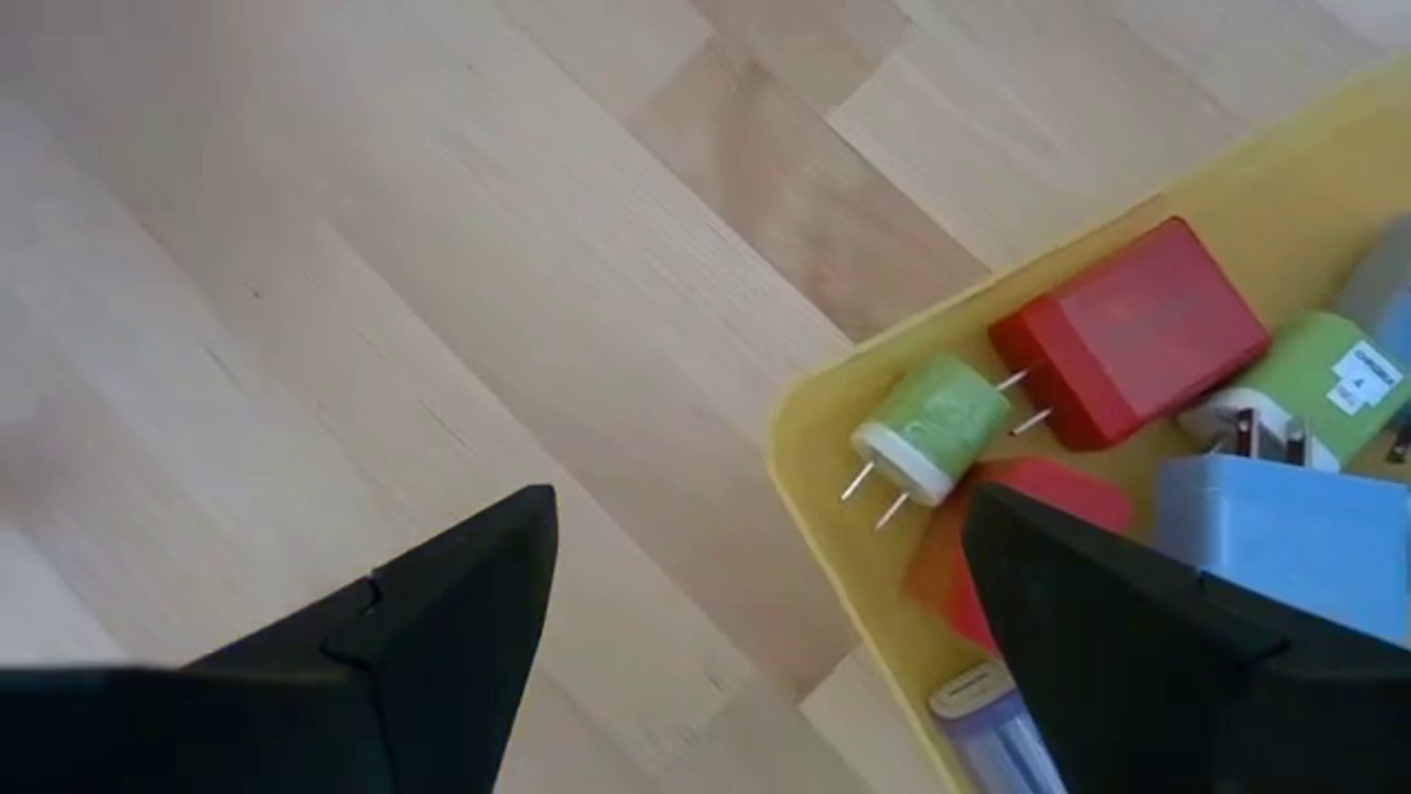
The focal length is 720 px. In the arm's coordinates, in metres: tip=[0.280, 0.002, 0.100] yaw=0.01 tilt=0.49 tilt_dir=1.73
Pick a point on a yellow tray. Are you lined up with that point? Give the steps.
Yellow tray: at (827, 477)
Spot straight below the gripper: (767, 504)
Error right in the image: about 0.018 m
Error up in the image: about 0.008 m
Image right, in the arm's axes = (cos(yaw), sin(yaw)) = (cos(0.01), sin(0.01)) = (1.000, 0.010)
Image up, in the arm's axes = (-sin(yaw), cos(yaw)) = (-0.010, 1.000)
Move = error right * image right + error up * image up = 0.018 * (1.000, 0.010) + 0.008 * (-0.010, 1.000) = (0.018, 0.008) m
Target = tip + move = (0.280, 0.002) + (0.018, 0.008) = (0.298, 0.010) m
Length of the move = sqrt(0.018^2 + 0.008^2) = 0.01970 m
Lined up (within 0.02 m)? 0.01970 < 0.02, so yes
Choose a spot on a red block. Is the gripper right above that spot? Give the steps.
Red block: at (1129, 331)
Spot straight below the gripper: (767, 504)
Error right in the image: about 0.098 m
Error up in the image: about 0.047 m
Image right, in the arm's axes = (cos(yaw), sin(yaw)) = (cos(0.01), sin(0.01)) = (1.000, 0.010)
Image up, in the arm's axes = (-sin(yaw), cos(yaw)) = (-0.010, 1.000)
Move = error right * image right + error up * image up = 0.098 * (1.000, 0.010) + 0.047 * (-0.010, 1.000) = (0.098, 0.048) m
Target = tip + move = (0.280, 0.002) + (0.098, 0.048) = (0.378, 0.050) m
Length of the move = sqrt(0.098^2 + 0.048^2) = 0.109 m
Lined up (within 0.02 m)? 0.109 >= 0.02, so no
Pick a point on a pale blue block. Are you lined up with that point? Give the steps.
Pale blue block: at (1277, 530)
Spot straight below the gripper: (767, 504)
Error right in the image: about 0.115 m
Error up in the image: about -0.004 m
Image right, in the arm's axes = (cos(yaw), sin(yaw)) = (cos(0.01), sin(0.01)) = (1.000, 0.010)
Image up, in the arm's axes = (-sin(yaw), cos(yaw)) = (-0.010, 1.000)
Move = error right * image right + error up * image up = 0.115 * (1.000, 0.010) + (-0.004) * (-0.010, 1.000) = (0.115, -0.003) m
Target = tip + move = (0.280, 0.002) + (0.115, -0.003) = (0.395, -0.001) m
Length of the move = sqrt(0.115^2 + (-0.003)^2) = 0.115 m
Lined up (within 0.02 m)? 0.115 >= 0.02, so no
